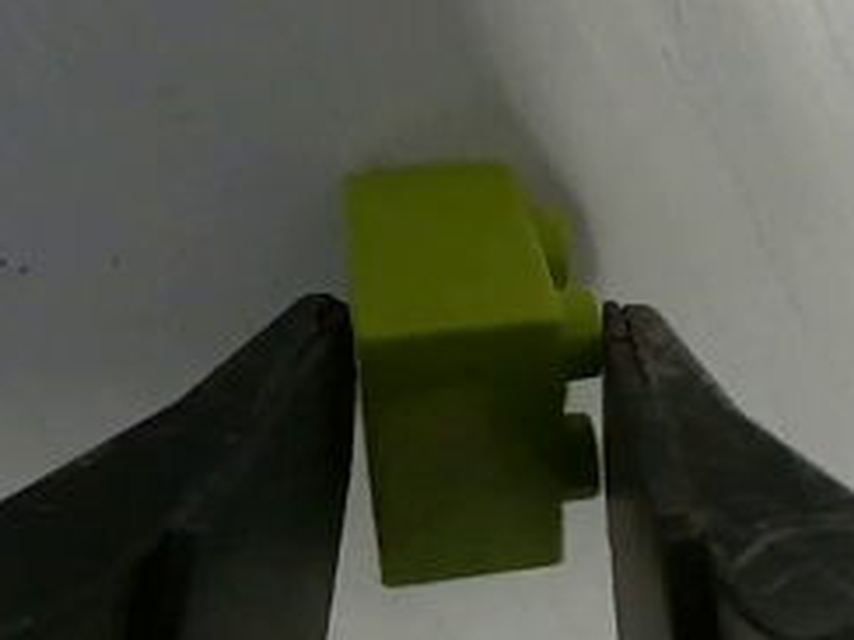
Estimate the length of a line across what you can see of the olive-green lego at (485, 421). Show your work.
Physical size ~ 4.3 cm
Opposite edges: (461, 163), (500, 570)
Size in the image = sqrt((500 - 461)**2 + (570 - 163)**2) = 409 px
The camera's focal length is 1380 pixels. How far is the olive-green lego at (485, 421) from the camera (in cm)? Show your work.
Distance = focal length * physical size / size in the image = 1380 * 4.3 / 409 = 14.5 cm
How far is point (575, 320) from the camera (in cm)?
13.6
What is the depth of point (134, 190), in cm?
15.3
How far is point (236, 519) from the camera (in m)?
0.10
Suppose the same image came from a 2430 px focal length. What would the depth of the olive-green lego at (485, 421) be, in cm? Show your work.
Distance = focal length * physical size / size in the image = 2430 * 4.3 / 409 = 25.5 cm
